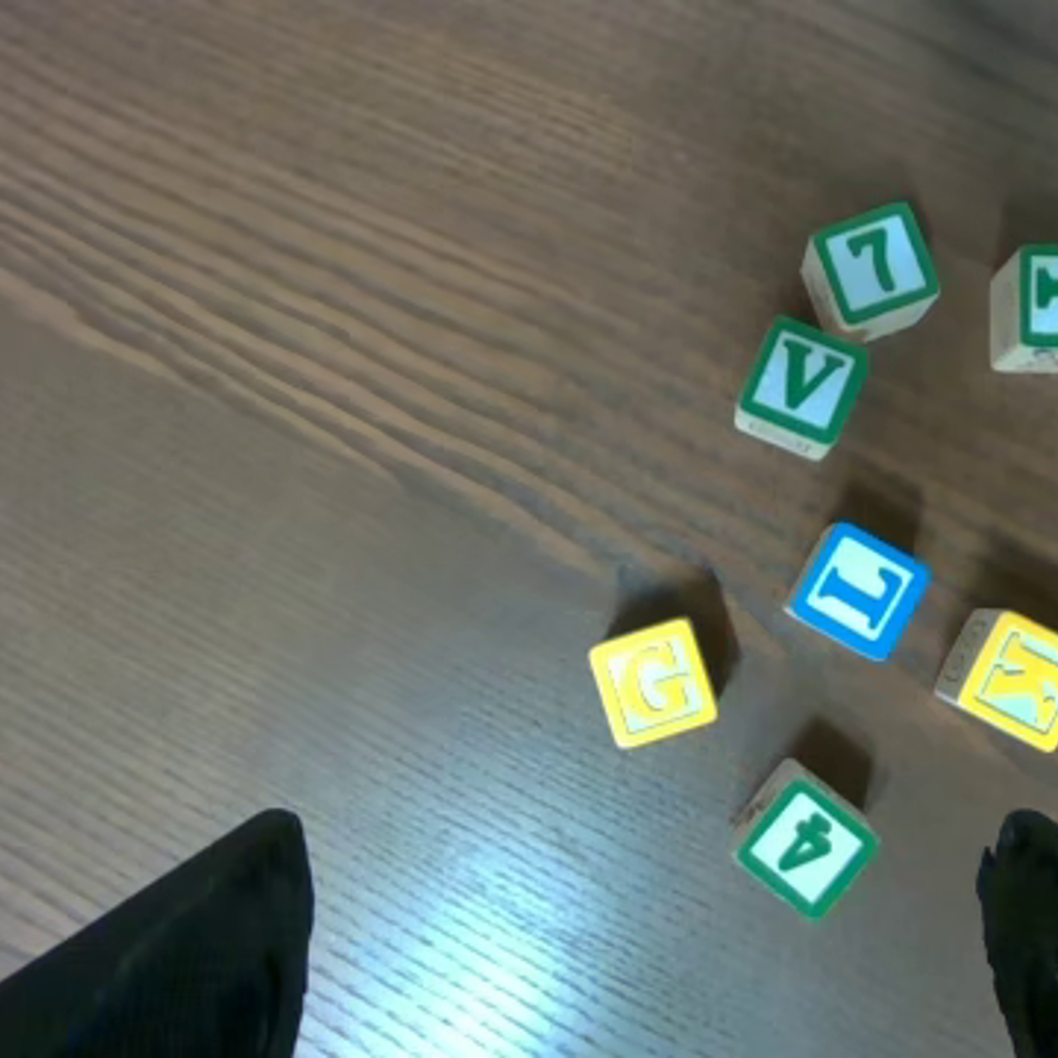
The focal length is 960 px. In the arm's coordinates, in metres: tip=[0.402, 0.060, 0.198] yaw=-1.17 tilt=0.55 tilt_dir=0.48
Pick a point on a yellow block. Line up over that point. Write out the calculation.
Yellow block: pixel (648, 662)
Spot straight below the gripper: (662, 706)
Gap right in the image ≈ -0.003 m
Gap up in the image ≈ 0.012 m
Image right, in the arm's axes = (cos(yaw), sin(yaw)) = (cos(-1.17), sin(-1.17)) = (0.390, -0.921)
Image up, in the arm's axes = (-sin(yaw), cos(yaw)) = (0.921, 0.390)
Move = gap right * image right + gap up * image up = -0.003 * (0.390, -0.921) + 0.012 * (0.921, 0.390) = (0.010, 0.007) m
New position = tip + move = (0.402, 0.060) + (0.010, 0.007) = (0.412, 0.067) m
Distance to move = sqrt(0.010^2 + 0.007^2) = 0.012 m
Lined up already (within 0.02 m)? 0.012 < 0.02, so yes
